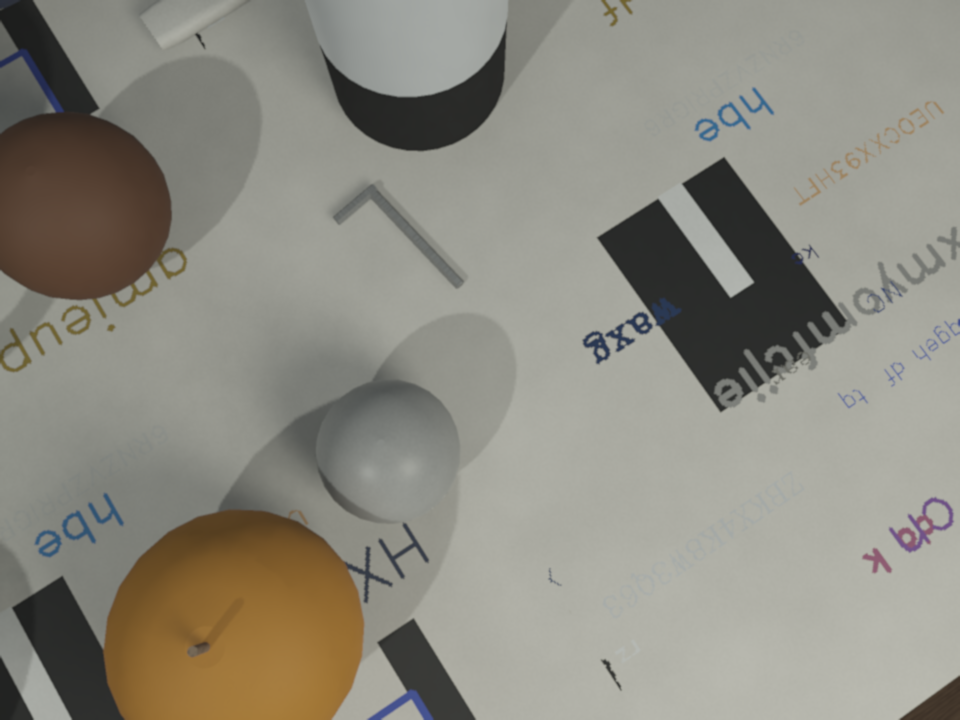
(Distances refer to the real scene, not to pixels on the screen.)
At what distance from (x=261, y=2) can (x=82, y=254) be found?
0.122 metres

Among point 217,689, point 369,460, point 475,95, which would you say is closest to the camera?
point 217,689

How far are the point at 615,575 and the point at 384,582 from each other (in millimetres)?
72

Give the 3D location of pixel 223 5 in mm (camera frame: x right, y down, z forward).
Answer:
(-89, -123, 326)

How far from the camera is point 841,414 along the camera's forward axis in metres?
0.304

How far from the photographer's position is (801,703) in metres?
0.287

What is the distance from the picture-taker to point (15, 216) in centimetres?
26.2

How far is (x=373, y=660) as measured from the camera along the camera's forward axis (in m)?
0.290

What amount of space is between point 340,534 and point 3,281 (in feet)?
0.463

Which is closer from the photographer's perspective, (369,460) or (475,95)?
(369,460)

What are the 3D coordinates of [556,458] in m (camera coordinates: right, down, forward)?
(0.024, 0.031, 0.302)

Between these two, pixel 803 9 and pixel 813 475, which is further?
pixel 803 9

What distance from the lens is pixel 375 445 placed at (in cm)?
26.0

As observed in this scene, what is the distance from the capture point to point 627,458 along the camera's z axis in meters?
0.301

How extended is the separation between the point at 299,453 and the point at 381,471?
52 mm

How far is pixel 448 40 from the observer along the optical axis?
257 mm

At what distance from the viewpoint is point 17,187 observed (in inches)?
10.26
